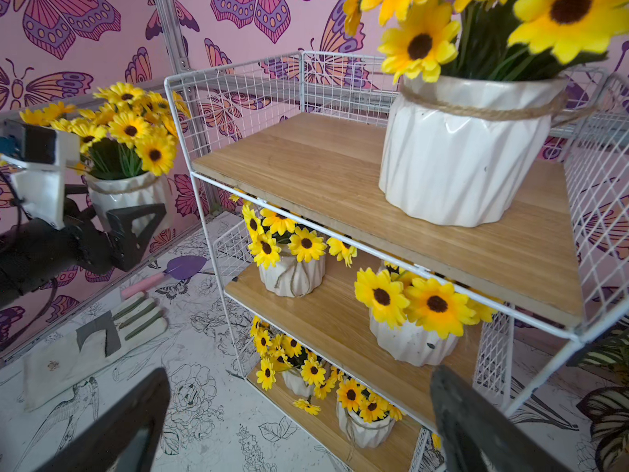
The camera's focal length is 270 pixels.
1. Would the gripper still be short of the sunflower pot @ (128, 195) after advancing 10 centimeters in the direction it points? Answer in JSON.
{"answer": true}
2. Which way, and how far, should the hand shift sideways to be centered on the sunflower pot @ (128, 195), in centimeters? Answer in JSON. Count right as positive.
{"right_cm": -20.5}
